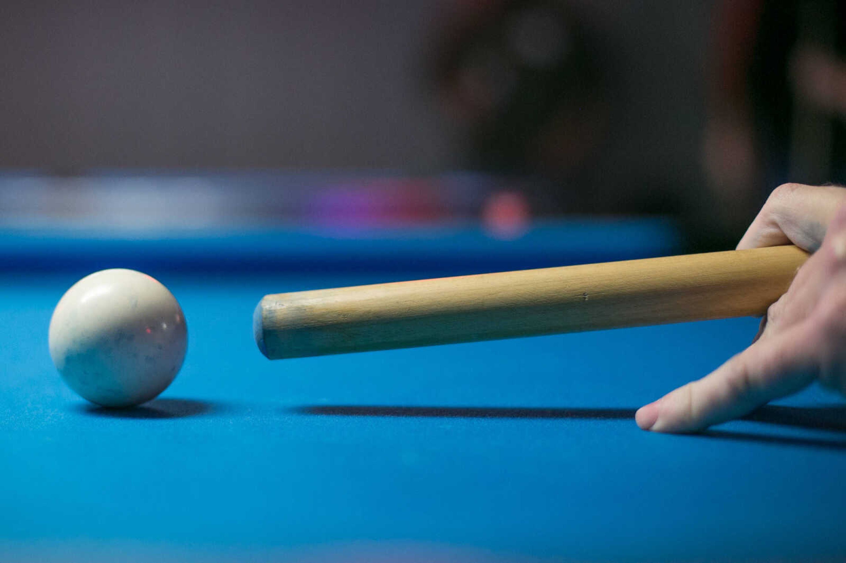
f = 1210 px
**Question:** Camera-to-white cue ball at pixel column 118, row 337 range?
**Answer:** Roughly 52.2 cm.

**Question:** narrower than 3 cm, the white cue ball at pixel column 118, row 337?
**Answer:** No.

